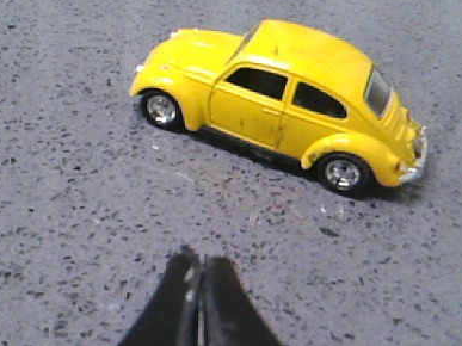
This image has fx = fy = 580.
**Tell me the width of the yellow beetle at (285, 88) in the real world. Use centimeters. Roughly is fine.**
Maybe 5 cm.

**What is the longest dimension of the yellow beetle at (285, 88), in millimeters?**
It measures roughly 106 mm.

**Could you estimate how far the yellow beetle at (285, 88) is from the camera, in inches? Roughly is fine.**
About 8 in.

